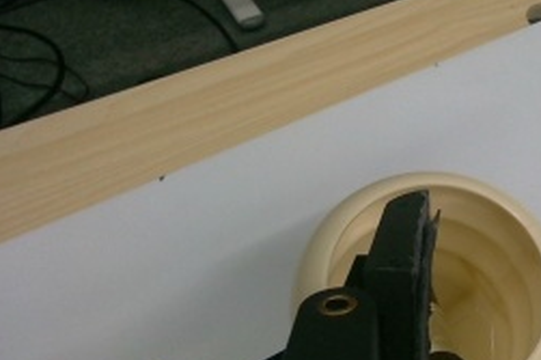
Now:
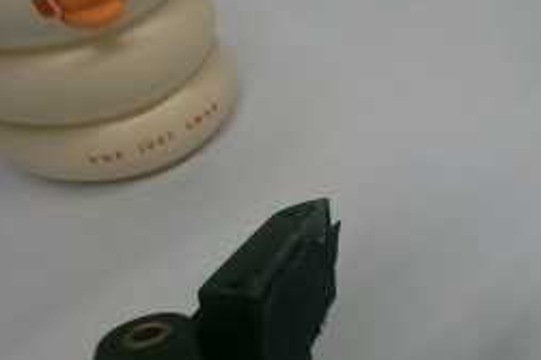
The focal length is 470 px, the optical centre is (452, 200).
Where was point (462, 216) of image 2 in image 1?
out of view
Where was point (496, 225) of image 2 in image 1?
out of view
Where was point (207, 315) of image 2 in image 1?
on the gripper
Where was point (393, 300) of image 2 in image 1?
out of view
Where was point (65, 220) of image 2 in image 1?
out of view
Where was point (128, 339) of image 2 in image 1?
on the gripper
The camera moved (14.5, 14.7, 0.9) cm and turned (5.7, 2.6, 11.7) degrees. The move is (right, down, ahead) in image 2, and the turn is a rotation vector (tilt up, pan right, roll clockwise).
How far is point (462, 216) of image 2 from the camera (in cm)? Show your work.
Same point in image 1: out of view, so can't triangulate
Depth by eye: about 21.0 cm
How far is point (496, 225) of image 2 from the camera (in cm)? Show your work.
Same point in image 1: out of view, so can't triangulate
Depth by eye: about 20.9 cm
